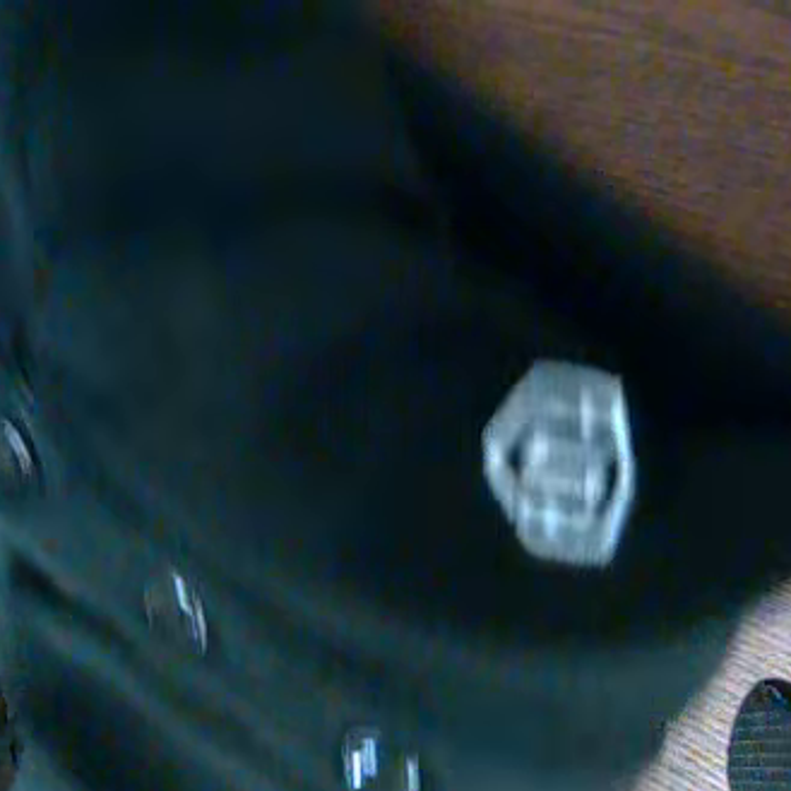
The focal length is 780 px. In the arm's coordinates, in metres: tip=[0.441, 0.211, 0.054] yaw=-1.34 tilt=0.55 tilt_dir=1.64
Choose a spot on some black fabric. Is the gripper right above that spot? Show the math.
Black fabric: at (212, 361)
Spot straight below the gripper: (546, 524)
Error right in the picture ≈ -0.064 m
Error up in the picture ≈ 0.025 m
Picture right, in the arm's axes = (cos(yaw), sin(yaw)) = (cos(-1.34), sin(-1.34)) = (0.229, -0.973)
Picture up, in the arm's axes = (-sin(yaw), cos(yaw)) = (0.973, 0.229)
Move = error right × picture right + error up × picture up = -0.064 × (0.229, -0.973) + 0.025 × (0.973, 0.229) = (0.010, 0.068) m
Target = tip + move = (0.441, 0.211) + (0.010, 0.068) = (0.451, 0.279) m
Length of the move = √(0.010² + 0.068²) = 0.069 m
Lined up (within 0.02 m)? 0.069 ≥ 0.02, so no
